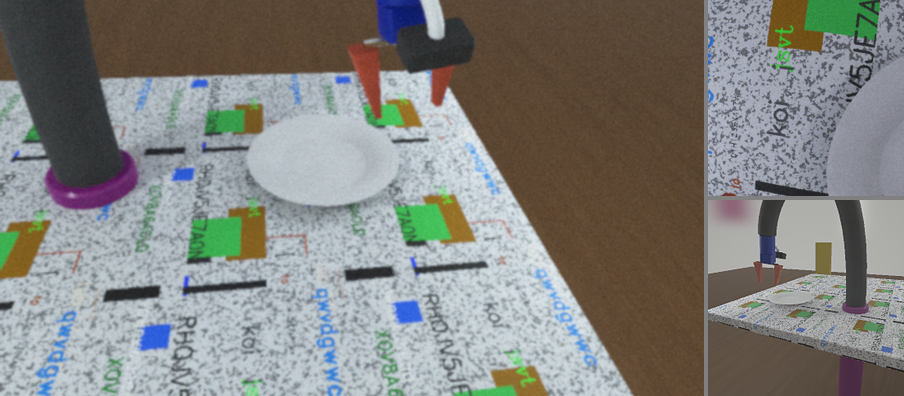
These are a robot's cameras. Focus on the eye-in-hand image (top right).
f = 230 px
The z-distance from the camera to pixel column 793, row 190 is 17 centimetres.
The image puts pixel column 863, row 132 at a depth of 15 centimetres.
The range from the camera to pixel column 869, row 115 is 15 centimetres.
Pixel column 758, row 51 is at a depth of 16 centimetres.
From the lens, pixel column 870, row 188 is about 16 centimetres away.
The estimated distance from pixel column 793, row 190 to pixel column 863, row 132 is 7 centimetres.
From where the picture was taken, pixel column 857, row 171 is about 15 centimetres away.
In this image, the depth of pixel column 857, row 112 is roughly 15 centimetres.
